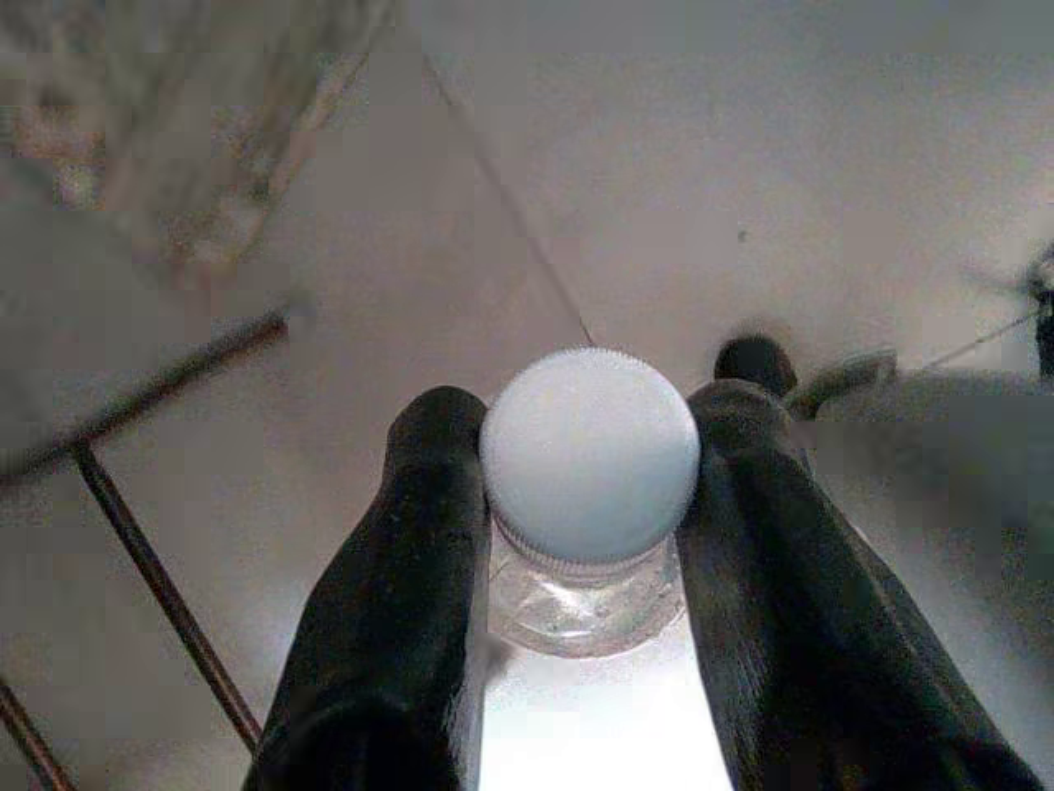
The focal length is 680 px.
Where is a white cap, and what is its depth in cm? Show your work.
Position in the image: (590, 437)
Opposite edges: (481, 457), (699, 457)
Apparent span = 699 - 481 = 218 px
Actual span ≈ 2.7 cm
Depth = focal length * actual span / apparent span = 680 * 2.7 / 218 = 8.4 cm
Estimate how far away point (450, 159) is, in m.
0.603
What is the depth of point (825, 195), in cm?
53.4
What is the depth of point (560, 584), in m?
0.094
